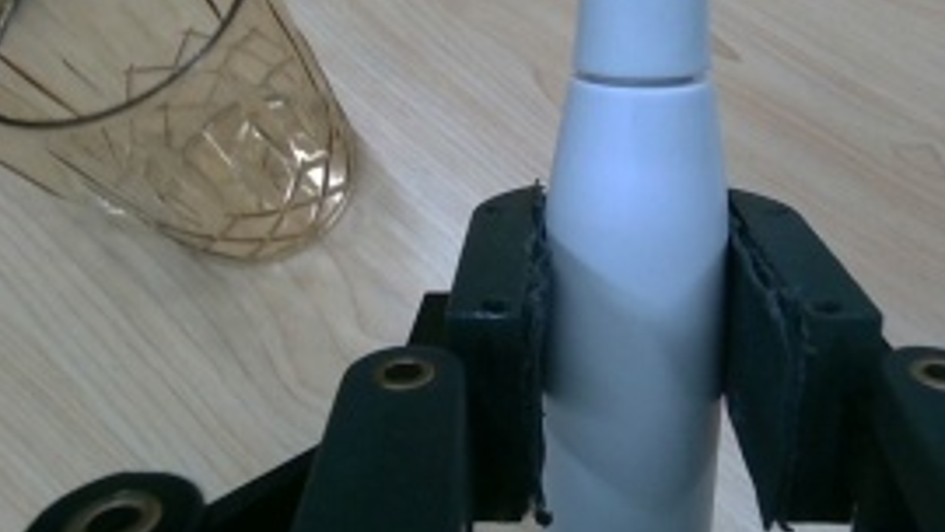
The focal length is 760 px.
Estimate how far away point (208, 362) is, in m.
0.24
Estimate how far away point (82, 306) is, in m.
0.25
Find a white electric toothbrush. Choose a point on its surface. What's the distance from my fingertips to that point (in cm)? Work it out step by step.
Where the fingertips would meet: pixel (625, 260), depth ≈ 11.2 cm
White electric toothbrush: pixel (638, 99), depth ≈ 8.5 cm
Forward = object depth − fingertip depth = 8.5 − 11.2 = -2.7 cm
Right of the fingertips ≈ -0.1 cm
Down from the fingertips ≈ -2.0 cm
Straight-line distance = √(forward² + right² + down²) = √((-2.7)² + (-0.1)² + (-2.0)²) = 3.4 cm
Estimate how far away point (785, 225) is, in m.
0.09
